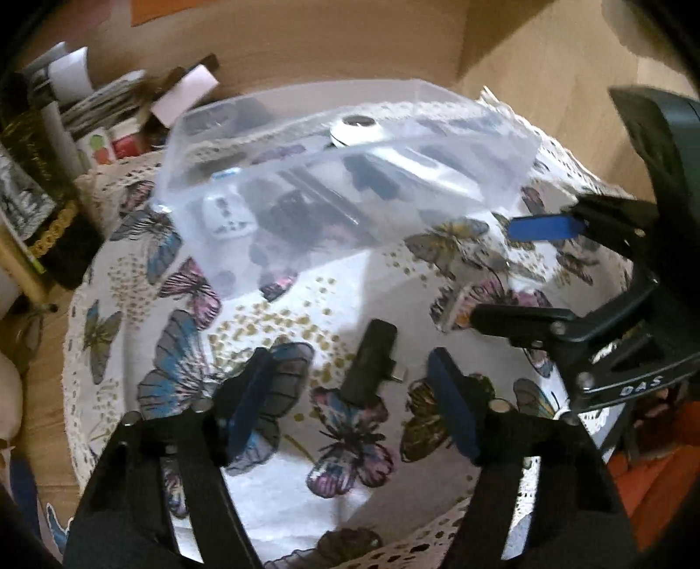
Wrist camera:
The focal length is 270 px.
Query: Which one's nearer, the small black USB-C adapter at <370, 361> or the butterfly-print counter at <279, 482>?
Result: The butterfly-print counter
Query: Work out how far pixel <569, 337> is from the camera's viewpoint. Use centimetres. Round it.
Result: 8cm
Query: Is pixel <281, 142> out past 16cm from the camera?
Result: Yes
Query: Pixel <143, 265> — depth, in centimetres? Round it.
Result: 15cm
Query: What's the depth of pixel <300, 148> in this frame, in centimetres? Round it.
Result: 25cm
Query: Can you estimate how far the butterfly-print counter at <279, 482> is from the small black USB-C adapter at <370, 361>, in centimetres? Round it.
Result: 7cm
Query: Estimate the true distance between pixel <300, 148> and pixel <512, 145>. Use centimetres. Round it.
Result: 20cm
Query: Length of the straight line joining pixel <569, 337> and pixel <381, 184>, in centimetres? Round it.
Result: 11cm
